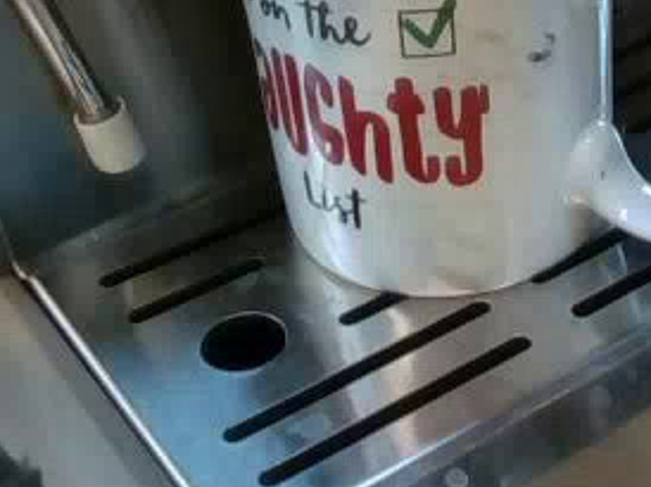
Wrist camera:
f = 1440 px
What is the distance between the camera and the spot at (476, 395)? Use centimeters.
30.5 centimeters

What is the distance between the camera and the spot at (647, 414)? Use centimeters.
30.2 centimeters

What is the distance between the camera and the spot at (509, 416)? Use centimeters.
29.9 centimeters

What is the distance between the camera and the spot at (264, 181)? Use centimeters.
37.3 centimeters

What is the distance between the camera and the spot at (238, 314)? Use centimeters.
33.6 centimeters

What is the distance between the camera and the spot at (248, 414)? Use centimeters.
31.0 centimeters

